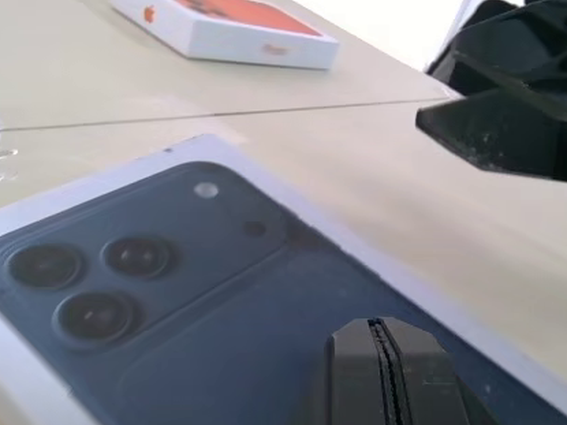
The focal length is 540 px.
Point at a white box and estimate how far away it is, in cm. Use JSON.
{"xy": [206, 23], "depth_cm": 37.8}
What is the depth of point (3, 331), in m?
0.120
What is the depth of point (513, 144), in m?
0.152
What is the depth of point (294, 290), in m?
0.147
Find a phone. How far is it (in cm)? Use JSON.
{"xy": [182, 301], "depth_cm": 13.5}
